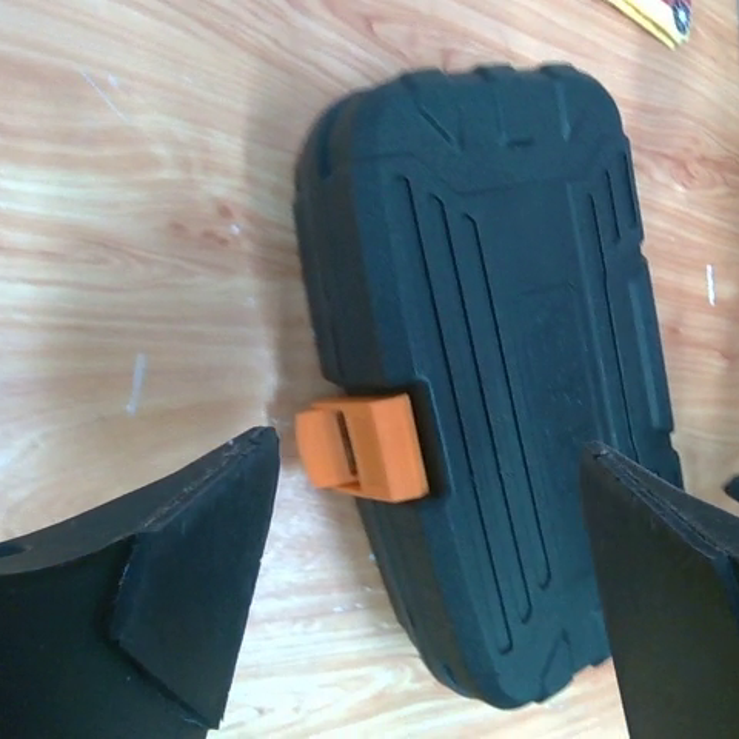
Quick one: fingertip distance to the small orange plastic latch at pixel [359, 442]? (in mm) roughly 67 mm
